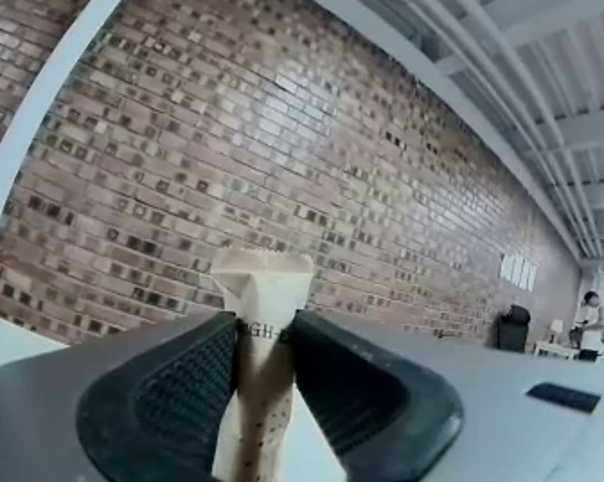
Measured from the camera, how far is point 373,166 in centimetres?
132.5

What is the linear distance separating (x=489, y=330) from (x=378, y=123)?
200.3cm

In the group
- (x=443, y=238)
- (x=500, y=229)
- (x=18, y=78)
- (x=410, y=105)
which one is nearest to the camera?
(x=18, y=78)

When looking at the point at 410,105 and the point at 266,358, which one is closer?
the point at 266,358

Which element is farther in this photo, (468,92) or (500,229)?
(500,229)

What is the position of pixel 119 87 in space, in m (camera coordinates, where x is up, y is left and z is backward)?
(0.530, 0.644, -0.718)

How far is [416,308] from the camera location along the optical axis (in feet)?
5.22

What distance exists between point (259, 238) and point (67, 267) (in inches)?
28.22

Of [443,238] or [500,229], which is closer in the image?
[443,238]

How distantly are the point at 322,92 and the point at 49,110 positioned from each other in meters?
1.14

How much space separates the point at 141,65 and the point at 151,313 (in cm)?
93.0

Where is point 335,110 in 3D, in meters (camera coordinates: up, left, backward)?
(0.607, -0.173, -1.185)

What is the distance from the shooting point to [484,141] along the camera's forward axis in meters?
1.87

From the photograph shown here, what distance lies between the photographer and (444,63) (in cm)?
149.1

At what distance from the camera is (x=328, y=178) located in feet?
3.94

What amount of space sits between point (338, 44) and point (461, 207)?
130.7cm

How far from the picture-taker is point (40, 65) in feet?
1.79

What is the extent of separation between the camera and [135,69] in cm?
73.4

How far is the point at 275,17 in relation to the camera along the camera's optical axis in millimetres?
978

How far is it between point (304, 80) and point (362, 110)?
350mm

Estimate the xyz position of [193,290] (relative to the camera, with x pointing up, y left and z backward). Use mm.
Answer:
(-195, 395, -964)

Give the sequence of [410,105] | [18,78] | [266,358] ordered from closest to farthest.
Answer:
[266,358]
[18,78]
[410,105]

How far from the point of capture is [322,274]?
4.066ft
